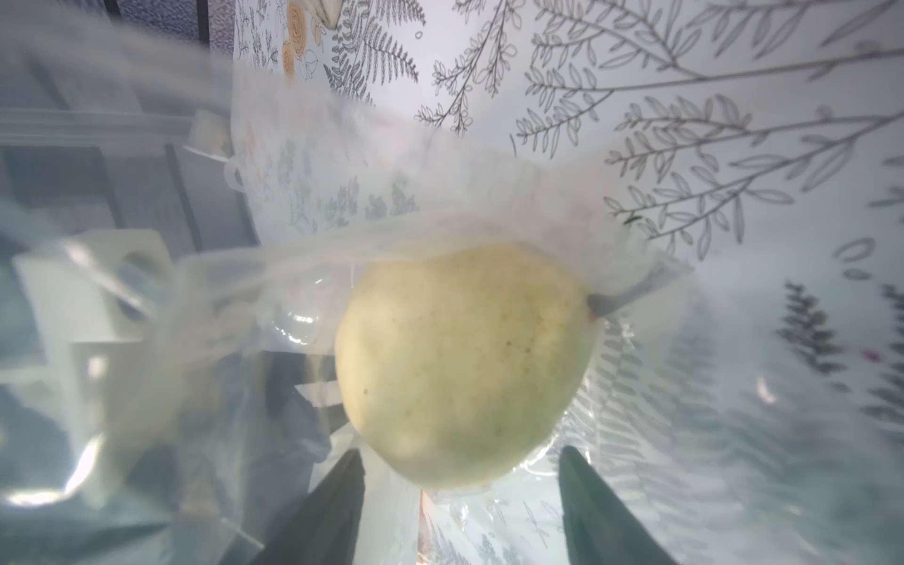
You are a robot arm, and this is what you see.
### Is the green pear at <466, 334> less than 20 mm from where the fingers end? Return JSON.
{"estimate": false}

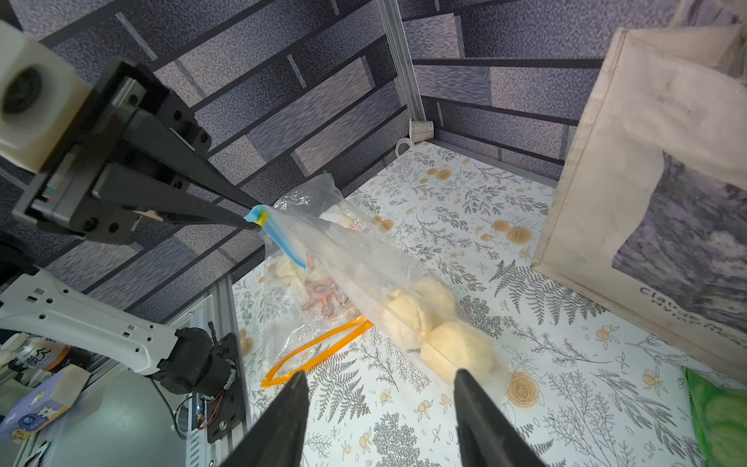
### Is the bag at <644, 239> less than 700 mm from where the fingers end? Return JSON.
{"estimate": true}

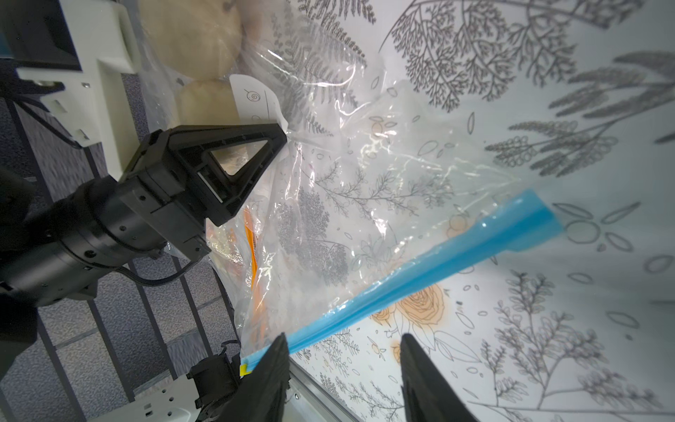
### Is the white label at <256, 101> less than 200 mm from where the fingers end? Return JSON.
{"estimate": true}

